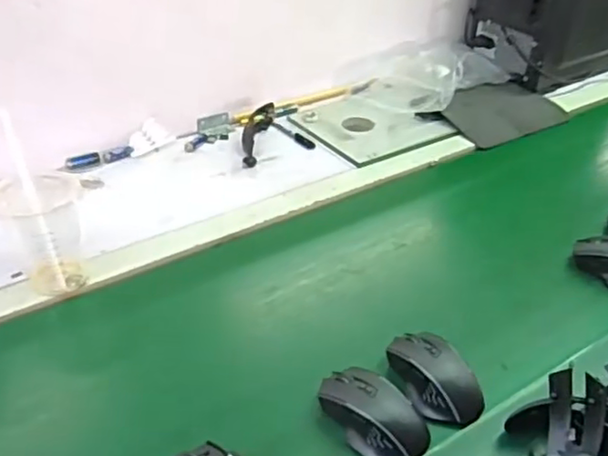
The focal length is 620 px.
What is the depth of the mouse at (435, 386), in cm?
63.5
